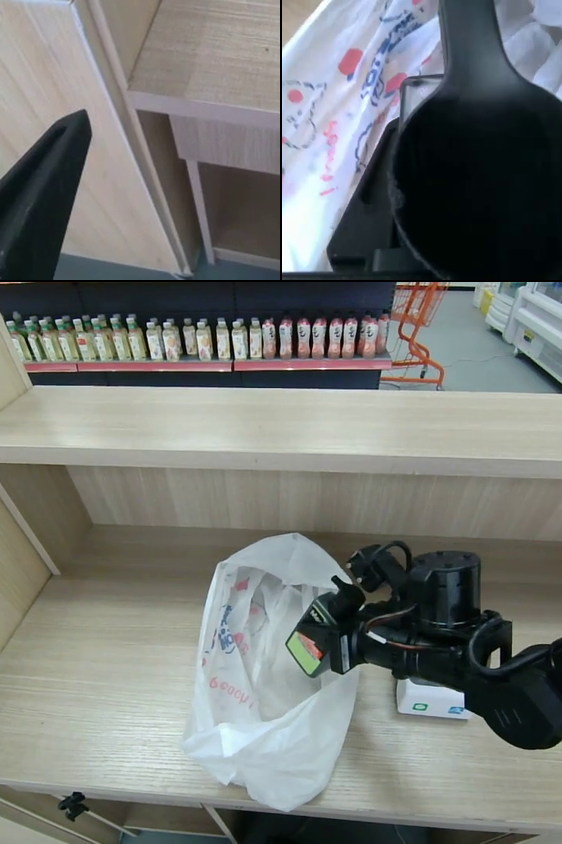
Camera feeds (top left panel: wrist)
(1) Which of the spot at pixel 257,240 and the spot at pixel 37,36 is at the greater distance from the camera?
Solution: The farther one is the spot at pixel 257,240.
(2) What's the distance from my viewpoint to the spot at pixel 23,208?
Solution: The camera is 3.7 in from the spot at pixel 23,208.
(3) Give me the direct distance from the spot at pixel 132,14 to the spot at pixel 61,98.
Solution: They're about 3.7 in apart.
